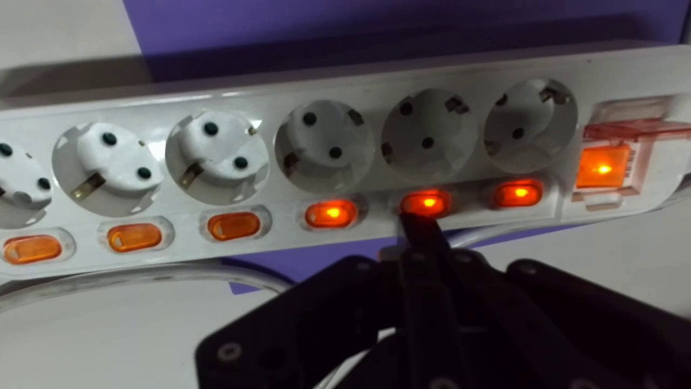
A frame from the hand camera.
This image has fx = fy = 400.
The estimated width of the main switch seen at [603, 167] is 1 inch.
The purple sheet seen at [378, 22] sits 7 inches from the camera.
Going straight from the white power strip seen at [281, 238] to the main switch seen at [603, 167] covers 6 inches.
